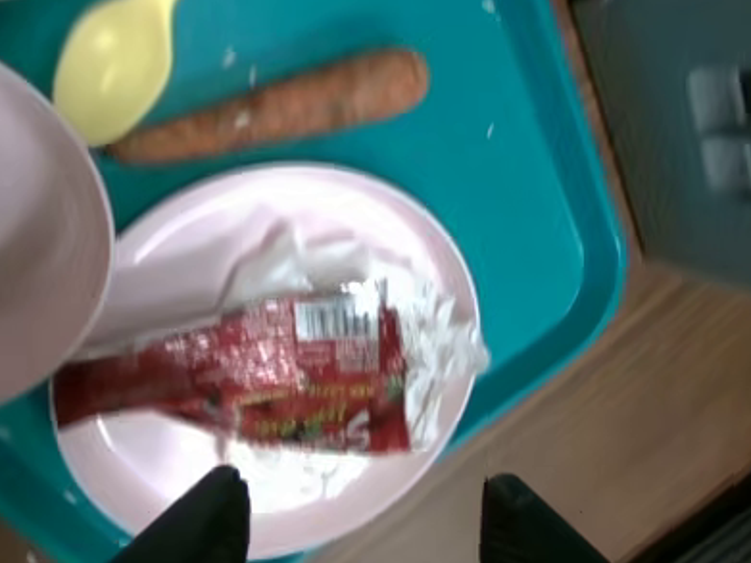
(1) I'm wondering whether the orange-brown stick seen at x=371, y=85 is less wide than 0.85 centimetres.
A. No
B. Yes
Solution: A
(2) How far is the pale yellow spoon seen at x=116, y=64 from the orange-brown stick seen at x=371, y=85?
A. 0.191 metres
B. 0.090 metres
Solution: B
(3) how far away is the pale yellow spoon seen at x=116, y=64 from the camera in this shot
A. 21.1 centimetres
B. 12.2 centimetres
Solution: A
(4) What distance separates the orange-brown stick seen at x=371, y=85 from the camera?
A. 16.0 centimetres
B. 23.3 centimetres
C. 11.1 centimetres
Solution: B
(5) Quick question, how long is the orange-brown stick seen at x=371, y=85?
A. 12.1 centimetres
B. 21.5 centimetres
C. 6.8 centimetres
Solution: A
